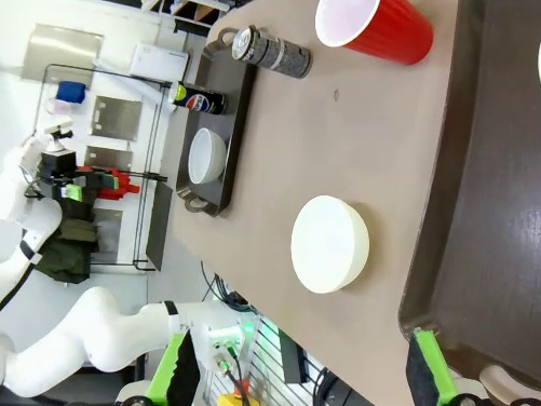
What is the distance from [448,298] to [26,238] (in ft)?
2.850

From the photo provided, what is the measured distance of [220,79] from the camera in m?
0.843

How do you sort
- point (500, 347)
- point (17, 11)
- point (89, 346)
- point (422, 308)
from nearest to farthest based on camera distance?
point (500, 347) → point (422, 308) → point (89, 346) → point (17, 11)

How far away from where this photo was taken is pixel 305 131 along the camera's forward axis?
22.61 inches

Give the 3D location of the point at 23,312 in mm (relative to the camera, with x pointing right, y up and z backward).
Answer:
(-2599, -1086, -3417)

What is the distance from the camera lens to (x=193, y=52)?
3.972m

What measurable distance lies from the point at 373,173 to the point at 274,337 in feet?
1.719

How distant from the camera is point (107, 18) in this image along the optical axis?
3503 millimetres

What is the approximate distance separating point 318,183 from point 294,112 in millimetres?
134

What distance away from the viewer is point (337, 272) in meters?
0.420

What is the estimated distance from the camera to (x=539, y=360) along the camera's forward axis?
25.0 cm

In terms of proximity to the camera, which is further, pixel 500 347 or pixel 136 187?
pixel 136 187

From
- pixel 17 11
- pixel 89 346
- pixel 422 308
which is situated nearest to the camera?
pixel 422 308

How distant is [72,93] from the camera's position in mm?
3368

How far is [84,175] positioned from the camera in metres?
0.713

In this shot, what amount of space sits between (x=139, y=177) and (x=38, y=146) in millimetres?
3411

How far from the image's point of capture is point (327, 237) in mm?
448

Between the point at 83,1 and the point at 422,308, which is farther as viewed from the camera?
the point at 83,1

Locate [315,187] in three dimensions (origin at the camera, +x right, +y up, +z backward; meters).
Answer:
(0.062, 0.022, -0.538)

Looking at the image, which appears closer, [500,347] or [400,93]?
[500,347]

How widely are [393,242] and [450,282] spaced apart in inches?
3.40

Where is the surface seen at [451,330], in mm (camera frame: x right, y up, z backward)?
(172, -120, -331)

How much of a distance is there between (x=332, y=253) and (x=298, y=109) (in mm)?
253
